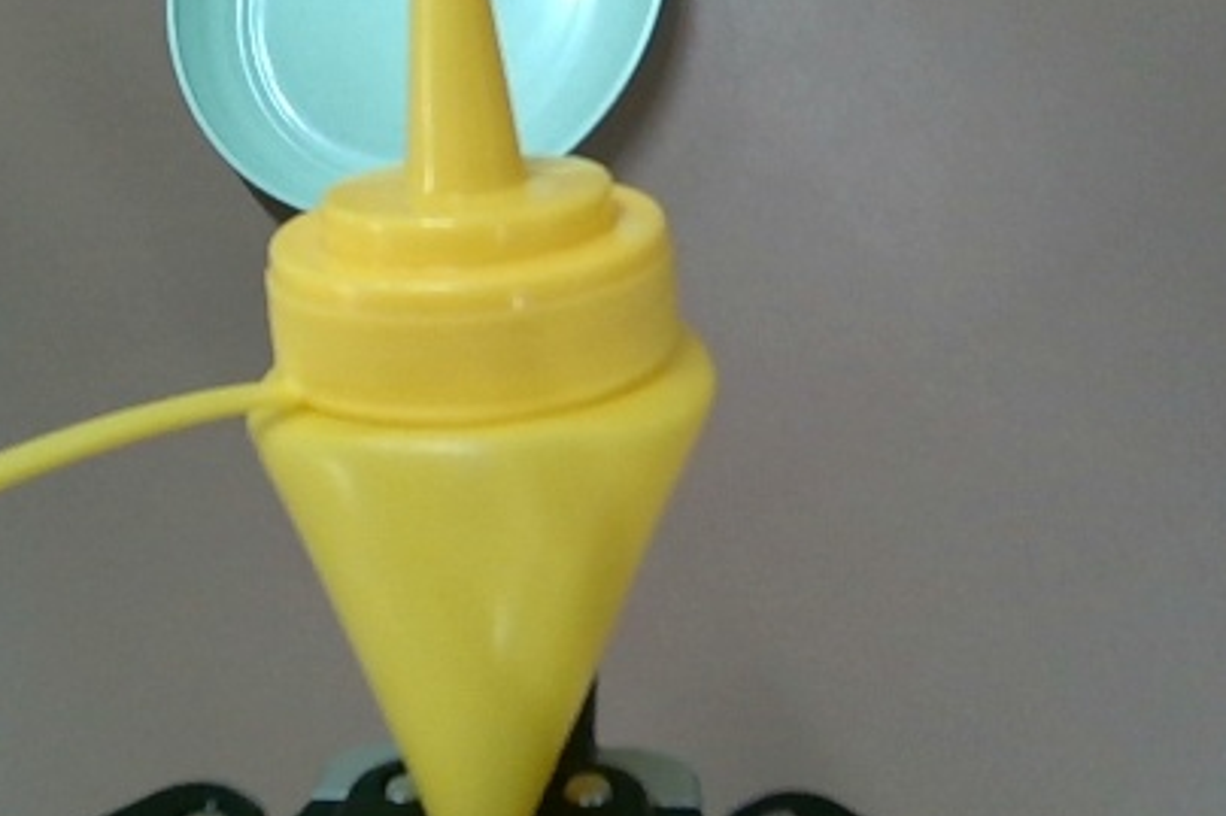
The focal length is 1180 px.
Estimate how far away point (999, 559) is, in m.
0.38
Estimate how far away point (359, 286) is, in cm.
9.9
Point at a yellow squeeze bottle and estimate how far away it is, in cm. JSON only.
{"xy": [493, 371], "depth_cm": 9.8}
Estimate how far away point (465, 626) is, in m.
0.10
